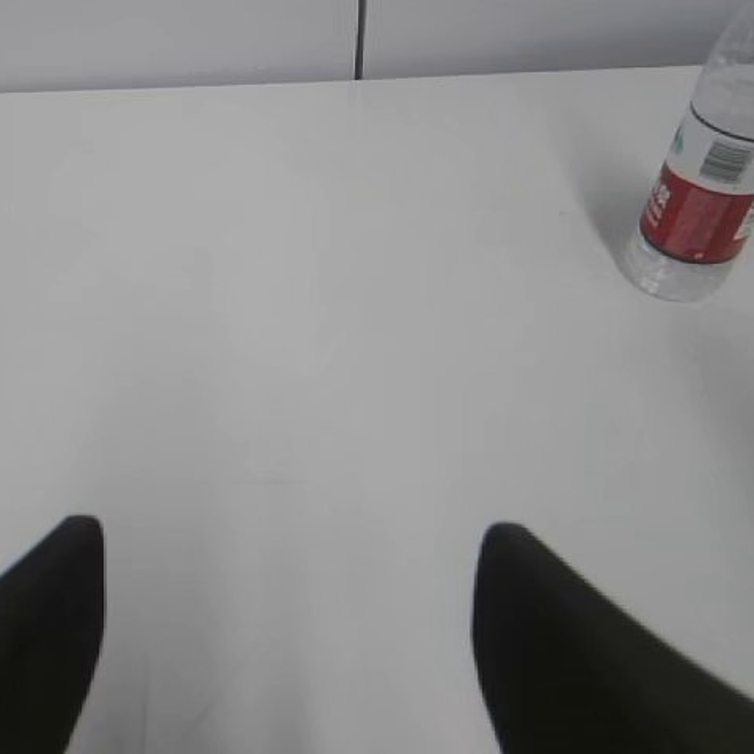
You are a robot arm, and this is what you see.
Does the TCP fall short of the bottle after 70 cm along its heading? Reply YES or NO.
=> NO.
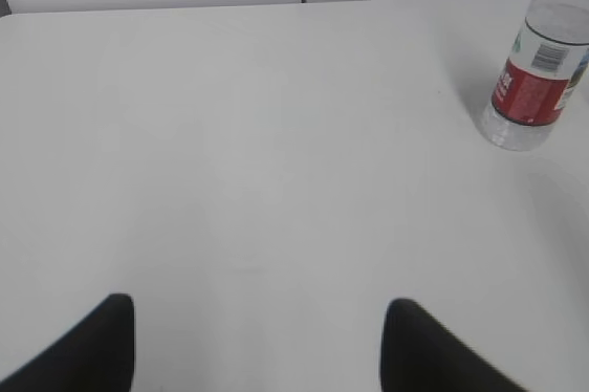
Does the TCP fall short of the bottle after 50 cm along its heading? Reply YES or NO.
=> NO.
